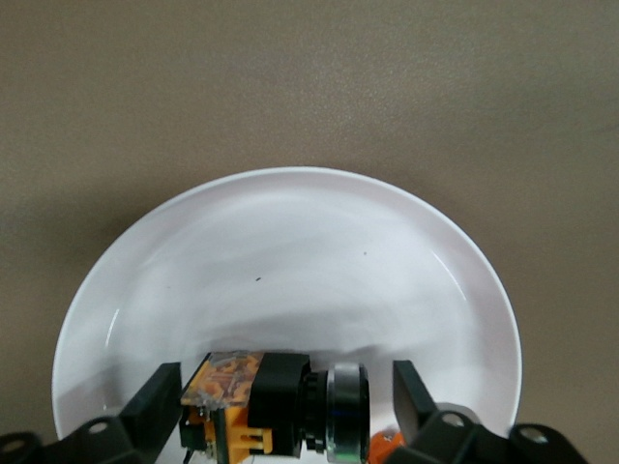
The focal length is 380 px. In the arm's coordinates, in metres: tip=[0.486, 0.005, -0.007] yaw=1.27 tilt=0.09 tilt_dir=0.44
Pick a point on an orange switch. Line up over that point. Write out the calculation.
Orange switch: pixel (276, 406)
Where the gripper would land: (286, 369)
Offset right in the picture ≈ -0.004 m
Offset up in the picture ≈ 0.006 m (measured in the arm's xy plane; from this camera angle, the point appears below the landing spot)
Picture right, in the arm's axes = (cos(yaw), sin(yaw)) = (cos(1.27), sin(1.27)) = (0.296, 0.955)
Picture up, in the arm's axes = (-sin(yaw), cos(yaw)) = (-0.955, 0.296)
Move = offset right * picture right + offset up * picture up = -0.004 * (0.296, 0.955) + 0.006 * (-0.955, 0.296) = (-0.007, -0.002) m
Goal = tip + move = (0.486, 0.005) + (-0.007, -0.002) = (0.479, 0.003) m
Distance to move = sqrt((-0.007)^2 + (-0.002)^2) = 0.007 m
Lined up before moving (within 0.02 m)? 0.007 < 0.02, so yes
